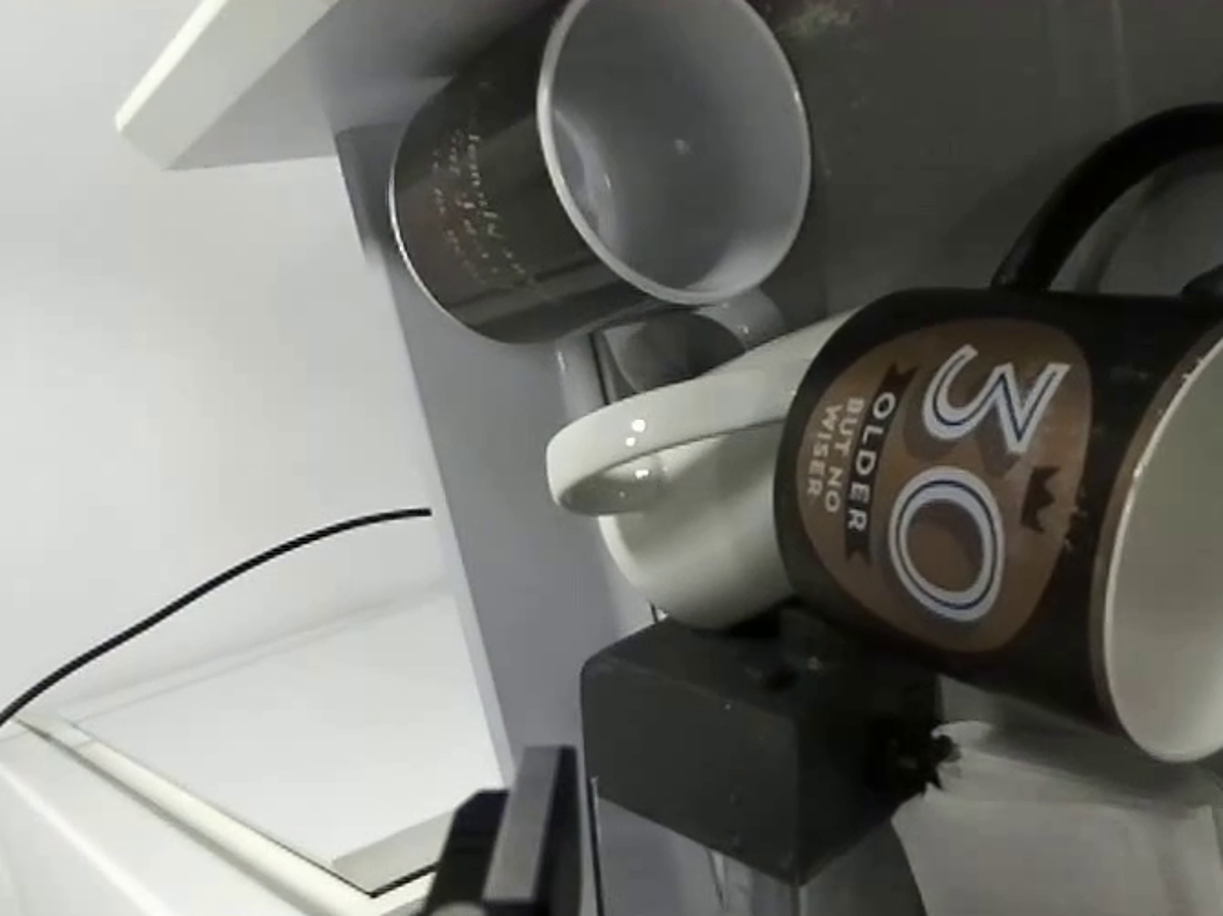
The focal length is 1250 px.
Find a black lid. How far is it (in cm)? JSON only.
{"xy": [742, 749], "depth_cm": 35.0}
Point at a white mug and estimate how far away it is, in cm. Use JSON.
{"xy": [696, 482], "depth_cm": 33.6}
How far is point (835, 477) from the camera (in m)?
0.266
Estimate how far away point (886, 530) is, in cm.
25.7
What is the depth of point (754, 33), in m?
0.345
